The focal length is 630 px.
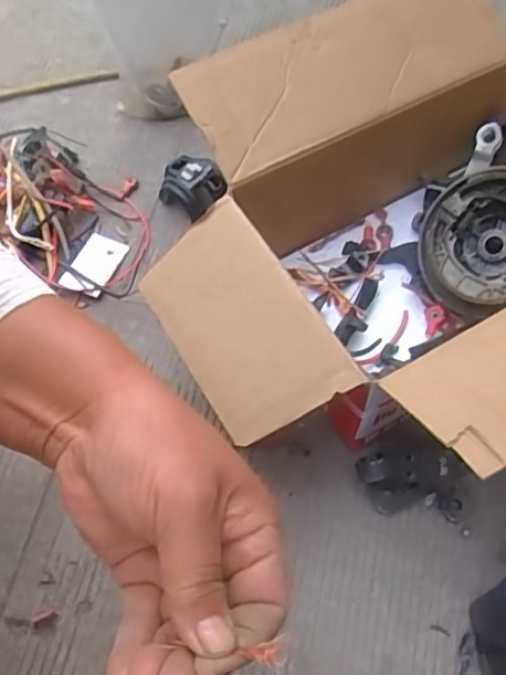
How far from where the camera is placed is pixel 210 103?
538 mm

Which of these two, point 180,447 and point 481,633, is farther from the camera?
point 481,633

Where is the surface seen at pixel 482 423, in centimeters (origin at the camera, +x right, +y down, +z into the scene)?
(14.3, 5.4, 38.5)

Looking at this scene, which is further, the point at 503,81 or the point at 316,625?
the point at 503,81

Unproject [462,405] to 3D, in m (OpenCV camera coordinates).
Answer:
(0.135, 0.045, 0.398)

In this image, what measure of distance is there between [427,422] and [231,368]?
15.5 centimetres

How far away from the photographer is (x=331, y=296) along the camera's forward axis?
603 mm

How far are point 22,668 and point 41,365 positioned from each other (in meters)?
0.31

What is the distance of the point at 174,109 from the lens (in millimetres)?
759

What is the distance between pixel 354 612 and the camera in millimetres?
465

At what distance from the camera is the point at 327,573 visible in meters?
0.48

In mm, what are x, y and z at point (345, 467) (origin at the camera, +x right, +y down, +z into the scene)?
(79, 112, 526)

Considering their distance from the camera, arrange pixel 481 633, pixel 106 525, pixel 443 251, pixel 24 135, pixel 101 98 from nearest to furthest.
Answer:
pixel 106 525 → pixel 481 633 → pixel 443 251 → pixel 24 135 → pixel 101 98

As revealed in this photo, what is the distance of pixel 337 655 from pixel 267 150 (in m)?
0.41

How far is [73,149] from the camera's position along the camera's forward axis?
0.73 m

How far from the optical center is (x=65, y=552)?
0.49 metres

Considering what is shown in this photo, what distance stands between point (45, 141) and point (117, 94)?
4.92 inches

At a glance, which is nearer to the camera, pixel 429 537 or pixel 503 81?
pixel 429 537

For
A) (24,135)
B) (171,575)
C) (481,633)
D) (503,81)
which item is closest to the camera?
(171,575)

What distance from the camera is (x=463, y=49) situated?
2.038ft

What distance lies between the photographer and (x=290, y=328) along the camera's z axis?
0.46 metres

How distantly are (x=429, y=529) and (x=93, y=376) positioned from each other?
34.8 centimetres

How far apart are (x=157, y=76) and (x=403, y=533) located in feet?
1.92
